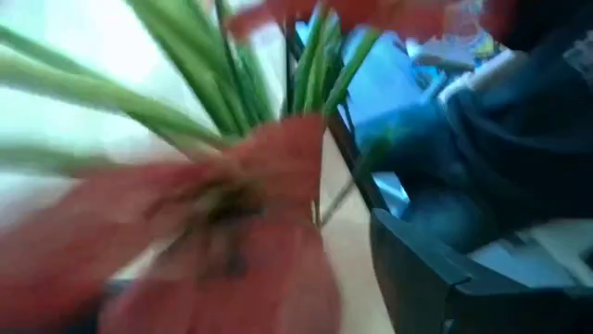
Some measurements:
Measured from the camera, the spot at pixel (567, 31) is 40.6 cm away.
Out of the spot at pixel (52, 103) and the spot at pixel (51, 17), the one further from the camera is the spot at pixel (51, 17).
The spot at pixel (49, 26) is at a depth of 39.4 cm.
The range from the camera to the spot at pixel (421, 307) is 6.8 cm.
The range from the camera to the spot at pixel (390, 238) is 8.3 cm.
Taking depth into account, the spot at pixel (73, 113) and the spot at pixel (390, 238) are 39.3 cm apart.
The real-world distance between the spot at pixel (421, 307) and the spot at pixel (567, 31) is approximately 52.7 cm.
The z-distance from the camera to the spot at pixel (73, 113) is 34.1 cm.
